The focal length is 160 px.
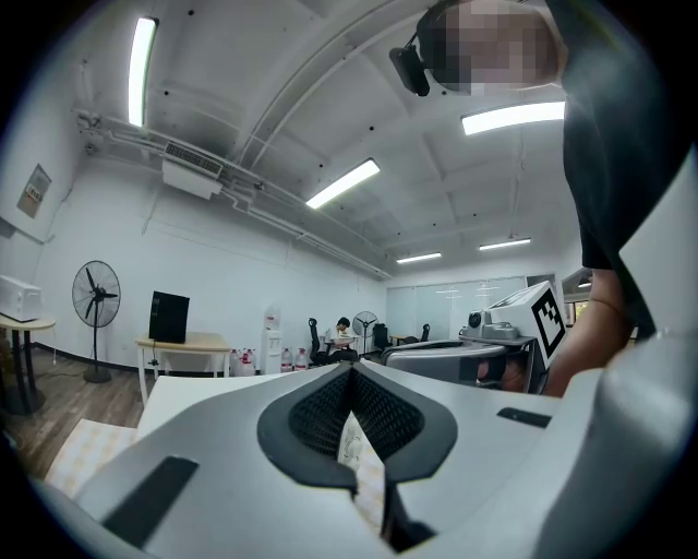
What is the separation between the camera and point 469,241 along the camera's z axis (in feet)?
14.327

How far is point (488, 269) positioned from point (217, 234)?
643.2 centimetres

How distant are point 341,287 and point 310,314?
119.0 centimetres

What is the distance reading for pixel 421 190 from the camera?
9.592ft

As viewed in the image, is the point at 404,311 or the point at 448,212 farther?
the point at 404,311

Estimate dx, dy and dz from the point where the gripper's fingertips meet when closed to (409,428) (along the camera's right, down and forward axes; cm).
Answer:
(1.9, 1.2, -5.4)

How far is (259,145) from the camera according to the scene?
1.905m

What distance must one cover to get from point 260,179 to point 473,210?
439.3 cm

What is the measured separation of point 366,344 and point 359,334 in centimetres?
48.5

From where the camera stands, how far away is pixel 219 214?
2.358 metres

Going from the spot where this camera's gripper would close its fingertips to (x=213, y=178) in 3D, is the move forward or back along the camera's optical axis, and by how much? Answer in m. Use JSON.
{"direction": "forward", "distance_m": 1.644}

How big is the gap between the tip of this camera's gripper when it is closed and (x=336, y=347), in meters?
3.217

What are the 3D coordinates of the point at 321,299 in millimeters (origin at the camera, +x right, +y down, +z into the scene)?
(-645, 451, 3847)

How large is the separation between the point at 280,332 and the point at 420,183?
3907 millimetres

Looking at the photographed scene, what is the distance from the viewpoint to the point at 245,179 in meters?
2.255

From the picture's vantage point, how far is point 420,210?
3494 mm

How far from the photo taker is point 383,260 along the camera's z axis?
560.2 centimetres

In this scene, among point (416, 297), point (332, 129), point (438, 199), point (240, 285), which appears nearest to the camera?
point (332, 129)

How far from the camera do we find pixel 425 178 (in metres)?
2.614

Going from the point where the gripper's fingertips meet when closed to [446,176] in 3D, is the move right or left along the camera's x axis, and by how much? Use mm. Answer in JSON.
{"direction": "right", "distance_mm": 1806}

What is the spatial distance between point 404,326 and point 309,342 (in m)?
3.035

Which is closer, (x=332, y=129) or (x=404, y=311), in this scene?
(x=332, y=129)

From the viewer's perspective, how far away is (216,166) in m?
1.641

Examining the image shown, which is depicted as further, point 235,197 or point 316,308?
point 316,308

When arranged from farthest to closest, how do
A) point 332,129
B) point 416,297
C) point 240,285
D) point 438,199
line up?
1. point 416,297
2. point 438,199
3. point 240,285
4. point 332,129

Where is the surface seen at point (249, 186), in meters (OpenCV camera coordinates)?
(-1.669, -1.596, 2.302)

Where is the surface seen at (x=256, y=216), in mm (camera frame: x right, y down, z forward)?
(-1591, -1115, 2542)
